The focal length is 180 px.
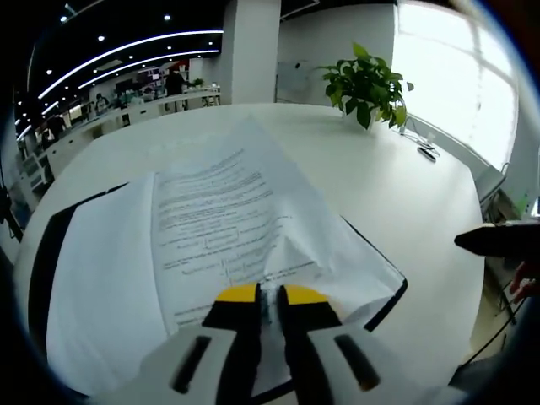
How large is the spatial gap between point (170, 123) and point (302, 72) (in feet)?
9.384

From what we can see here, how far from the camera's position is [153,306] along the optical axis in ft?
0.304

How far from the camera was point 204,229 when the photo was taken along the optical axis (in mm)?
158

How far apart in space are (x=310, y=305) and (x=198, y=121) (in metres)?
0.647

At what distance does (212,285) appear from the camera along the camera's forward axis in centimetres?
11.5

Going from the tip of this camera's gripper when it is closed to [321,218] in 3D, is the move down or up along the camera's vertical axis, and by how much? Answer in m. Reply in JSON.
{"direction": "up", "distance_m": 0.042}

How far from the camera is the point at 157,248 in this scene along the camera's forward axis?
0.134 meters

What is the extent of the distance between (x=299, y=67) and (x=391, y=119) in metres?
2.771

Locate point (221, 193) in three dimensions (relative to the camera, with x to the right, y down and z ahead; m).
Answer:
(-0.059, -0.010, 0.203)

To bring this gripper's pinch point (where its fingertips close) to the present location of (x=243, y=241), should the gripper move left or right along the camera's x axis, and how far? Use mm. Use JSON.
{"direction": "left", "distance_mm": 28}

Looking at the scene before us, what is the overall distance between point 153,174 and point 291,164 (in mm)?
223

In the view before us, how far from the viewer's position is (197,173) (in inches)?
9.37

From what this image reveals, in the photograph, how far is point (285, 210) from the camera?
0.615ft

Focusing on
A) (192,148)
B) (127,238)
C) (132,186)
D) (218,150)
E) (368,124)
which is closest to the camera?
(127,238)

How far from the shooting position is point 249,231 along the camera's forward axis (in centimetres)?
16.0

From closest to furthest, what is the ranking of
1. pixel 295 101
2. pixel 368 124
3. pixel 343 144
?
pixel 343 144 → pixel 368 124 → pixel 295 101

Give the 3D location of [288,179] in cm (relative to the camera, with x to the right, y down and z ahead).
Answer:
(2.2, -3.2, 24.0)

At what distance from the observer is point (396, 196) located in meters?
0.247

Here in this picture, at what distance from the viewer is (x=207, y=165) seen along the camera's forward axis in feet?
0.845

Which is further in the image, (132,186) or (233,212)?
(132,186)

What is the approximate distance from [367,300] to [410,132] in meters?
1.579

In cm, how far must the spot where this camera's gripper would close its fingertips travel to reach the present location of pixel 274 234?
5.2

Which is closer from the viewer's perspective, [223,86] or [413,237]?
[413,237]

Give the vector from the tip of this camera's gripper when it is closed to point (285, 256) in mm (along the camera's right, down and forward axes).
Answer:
(8, -14, 24)

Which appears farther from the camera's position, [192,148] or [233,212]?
[192,148]

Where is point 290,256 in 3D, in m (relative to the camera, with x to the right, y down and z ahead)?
(0.016, 0.044, 0.140)

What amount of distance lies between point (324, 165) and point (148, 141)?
0.469 metres
